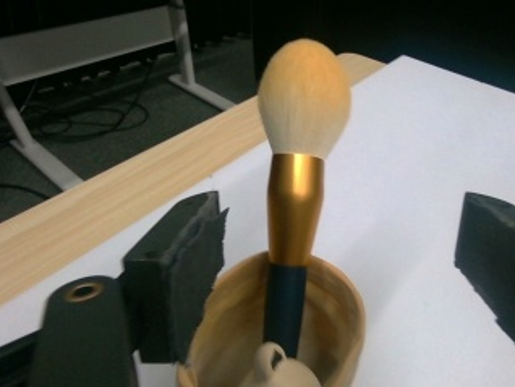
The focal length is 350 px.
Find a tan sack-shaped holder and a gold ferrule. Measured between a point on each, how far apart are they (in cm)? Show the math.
Tan sack-shaped holder: at (227, 342), depth: about 15.4 cm
Gold ferrule: at (295, 178), depth: about 13.5 cm
Gap in the image plane: about 7.8 cm
Depth gap = 15.4 - 13.5 = 1.9 cm
Total distance = sqrt(gap in the image plane^2 + depth gap^2) = sqrt(7.8^2 + 1.9^2) = 8.0 cm
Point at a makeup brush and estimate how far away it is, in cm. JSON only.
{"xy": [303, 97], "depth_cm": 12.9}
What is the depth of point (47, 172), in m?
1.28
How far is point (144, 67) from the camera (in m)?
1.97
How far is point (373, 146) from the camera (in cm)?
36.5
